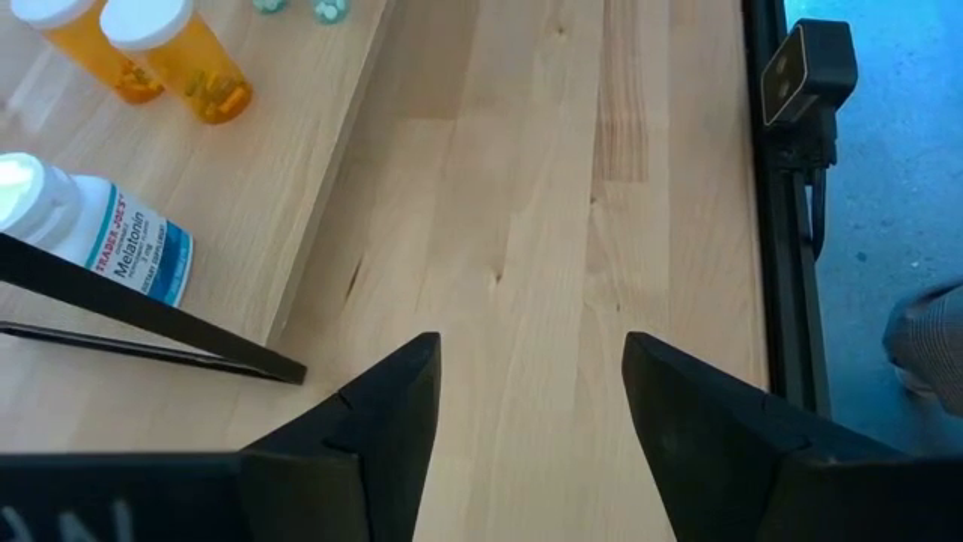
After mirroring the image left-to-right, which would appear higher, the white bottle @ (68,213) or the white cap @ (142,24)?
the white cap
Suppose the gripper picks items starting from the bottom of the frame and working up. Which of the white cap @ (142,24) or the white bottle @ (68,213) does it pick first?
the white bottle
